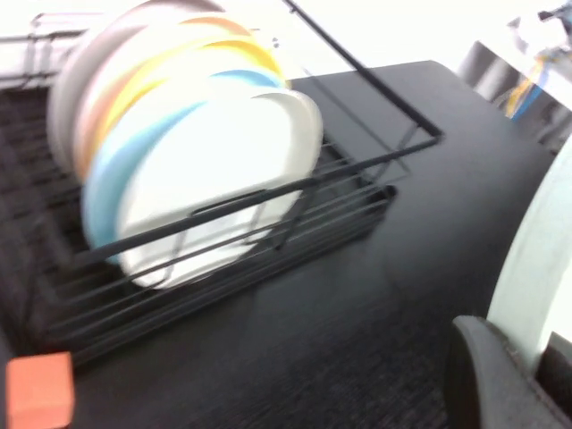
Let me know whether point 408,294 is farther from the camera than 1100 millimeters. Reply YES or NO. NO
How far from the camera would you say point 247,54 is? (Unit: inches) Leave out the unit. 16.9
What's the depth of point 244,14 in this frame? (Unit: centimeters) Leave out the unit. 69.1
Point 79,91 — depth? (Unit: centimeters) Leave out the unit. 41.6
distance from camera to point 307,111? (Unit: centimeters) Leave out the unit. 43.3
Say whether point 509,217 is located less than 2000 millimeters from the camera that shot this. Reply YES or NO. YES
